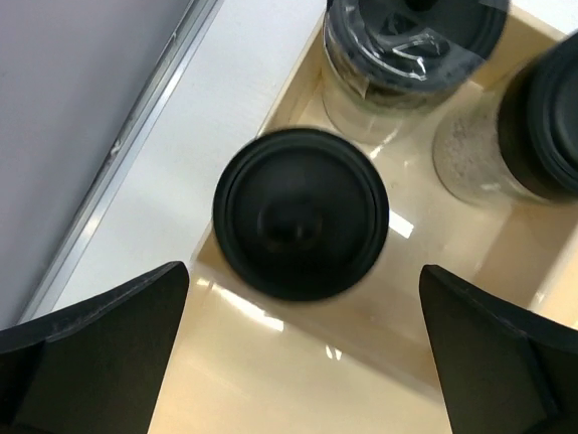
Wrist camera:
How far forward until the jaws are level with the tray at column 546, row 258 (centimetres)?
2.6 centimetres more.
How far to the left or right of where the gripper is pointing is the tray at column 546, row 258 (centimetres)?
That's 11.5 centimetres to the right.
